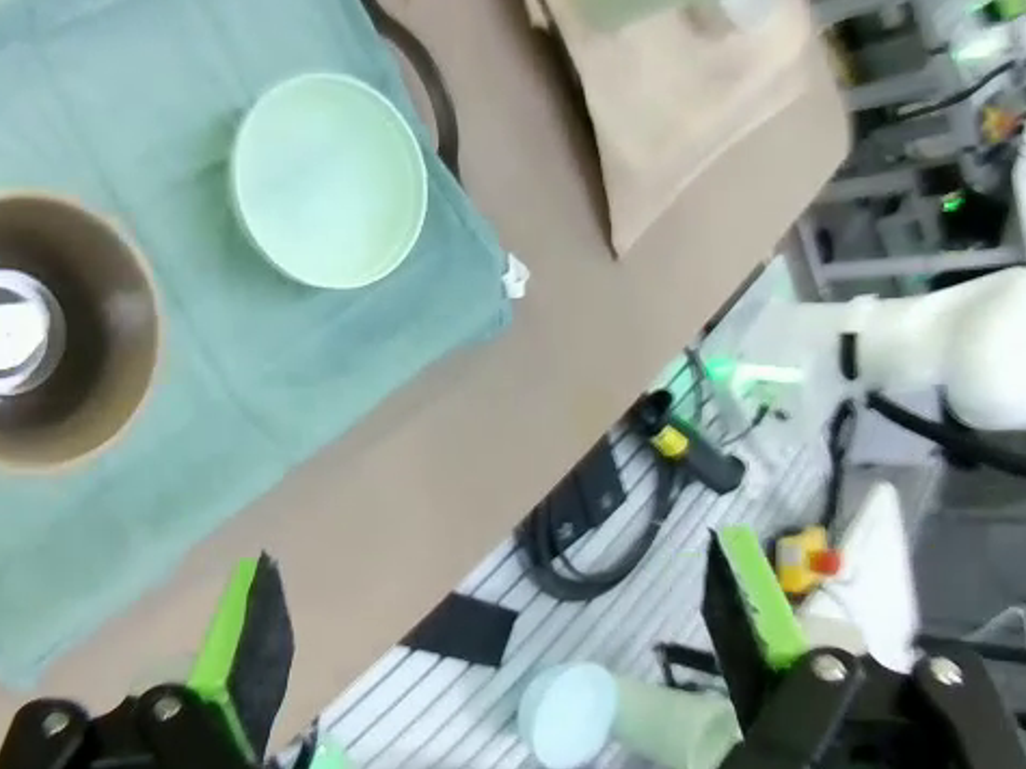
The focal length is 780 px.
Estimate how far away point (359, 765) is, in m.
0.595
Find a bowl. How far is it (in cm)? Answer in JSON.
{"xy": [327, 167], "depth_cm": 41.6}
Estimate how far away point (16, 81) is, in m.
0.341
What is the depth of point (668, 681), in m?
0.752
